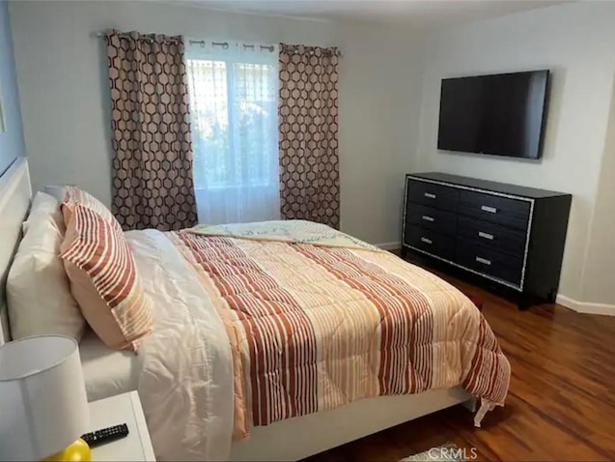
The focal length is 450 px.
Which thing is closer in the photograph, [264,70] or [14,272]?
[14,272]

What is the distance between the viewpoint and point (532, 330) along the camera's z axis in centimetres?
313

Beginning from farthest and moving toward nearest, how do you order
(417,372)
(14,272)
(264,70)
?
(264,70) > (417,372) > (14,272)

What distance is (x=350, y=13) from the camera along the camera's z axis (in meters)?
3.86

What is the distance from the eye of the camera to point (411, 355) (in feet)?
6.31

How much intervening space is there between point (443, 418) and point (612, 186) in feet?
7.30

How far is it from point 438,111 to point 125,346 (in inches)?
155

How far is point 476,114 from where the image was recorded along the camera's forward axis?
4065mm

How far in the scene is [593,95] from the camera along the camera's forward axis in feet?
10.6

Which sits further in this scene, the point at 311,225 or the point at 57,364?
the point at 311,225

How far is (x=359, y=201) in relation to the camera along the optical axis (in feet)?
15.6

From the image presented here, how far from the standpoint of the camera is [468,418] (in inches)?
85.8

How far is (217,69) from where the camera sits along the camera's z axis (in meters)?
3.80

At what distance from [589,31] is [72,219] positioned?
358cm

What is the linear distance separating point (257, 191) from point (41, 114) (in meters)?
1.79

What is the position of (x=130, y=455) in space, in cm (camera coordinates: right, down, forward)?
(-44, 56, 113)

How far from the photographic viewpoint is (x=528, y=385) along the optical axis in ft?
8.12

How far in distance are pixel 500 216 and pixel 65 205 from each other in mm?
3007

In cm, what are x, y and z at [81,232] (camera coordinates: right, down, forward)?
(-86, 1, 171)

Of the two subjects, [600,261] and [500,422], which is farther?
[600,261]

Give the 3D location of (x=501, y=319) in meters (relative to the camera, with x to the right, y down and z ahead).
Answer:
(1.42, 0.65, 3.31)

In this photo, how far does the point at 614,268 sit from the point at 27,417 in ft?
12.3

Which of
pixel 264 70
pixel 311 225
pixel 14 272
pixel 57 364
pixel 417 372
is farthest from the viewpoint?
pixel 264 70
